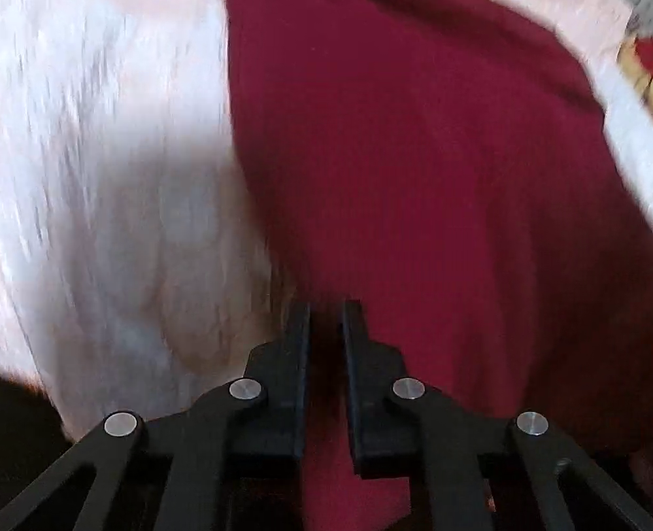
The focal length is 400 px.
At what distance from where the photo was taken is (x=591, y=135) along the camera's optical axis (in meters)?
0.324

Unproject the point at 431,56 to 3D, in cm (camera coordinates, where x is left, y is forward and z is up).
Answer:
(-7.7, 25.6, 14.9)

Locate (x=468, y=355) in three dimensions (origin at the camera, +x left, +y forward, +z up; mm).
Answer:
(-77, 208, -50)

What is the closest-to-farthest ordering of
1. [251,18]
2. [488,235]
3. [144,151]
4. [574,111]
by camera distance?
[144,151] → [251,18] → [488,235] → [574,111]

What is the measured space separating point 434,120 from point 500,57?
0.136m

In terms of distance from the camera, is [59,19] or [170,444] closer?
[170,444]

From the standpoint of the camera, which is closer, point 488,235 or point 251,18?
point 251,18

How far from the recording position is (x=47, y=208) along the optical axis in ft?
0.438

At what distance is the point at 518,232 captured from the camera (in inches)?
9.67

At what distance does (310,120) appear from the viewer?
196mm

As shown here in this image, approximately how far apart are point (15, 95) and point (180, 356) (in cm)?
13.9

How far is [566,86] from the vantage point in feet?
1.065

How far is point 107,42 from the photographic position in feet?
0.516

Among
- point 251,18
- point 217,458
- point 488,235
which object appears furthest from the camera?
point 488,235

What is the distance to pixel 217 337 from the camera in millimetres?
163

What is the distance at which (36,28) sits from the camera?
142mm

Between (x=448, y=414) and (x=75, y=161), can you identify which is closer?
(x=448, y=414)

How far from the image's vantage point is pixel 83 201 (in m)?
0.143

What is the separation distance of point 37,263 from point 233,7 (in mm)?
183

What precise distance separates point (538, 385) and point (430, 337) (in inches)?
4.11

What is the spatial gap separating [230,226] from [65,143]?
83 mm

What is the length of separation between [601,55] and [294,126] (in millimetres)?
633

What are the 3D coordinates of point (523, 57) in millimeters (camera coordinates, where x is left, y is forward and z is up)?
(-186, 307, 189)
